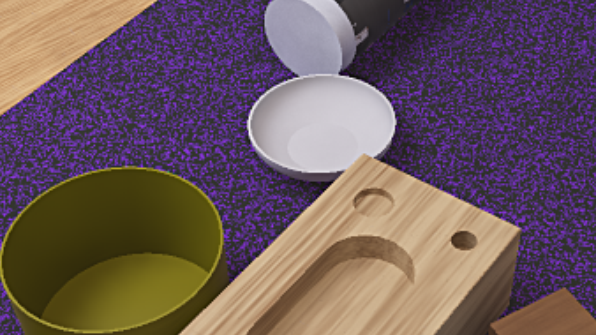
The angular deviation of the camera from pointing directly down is 46°.
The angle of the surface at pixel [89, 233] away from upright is 1°.
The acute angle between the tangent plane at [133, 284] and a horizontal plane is 0°.
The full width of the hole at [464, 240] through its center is 1.3 centimeters.
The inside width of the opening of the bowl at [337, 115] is 8.5 centimeters.
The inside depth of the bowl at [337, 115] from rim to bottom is 2.0 centimeters.
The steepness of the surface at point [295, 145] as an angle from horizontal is 3°.
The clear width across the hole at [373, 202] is 2.1 centimeters.
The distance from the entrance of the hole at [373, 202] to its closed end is 0.5 centimeters.
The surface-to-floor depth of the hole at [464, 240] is 1.2 centimeters.
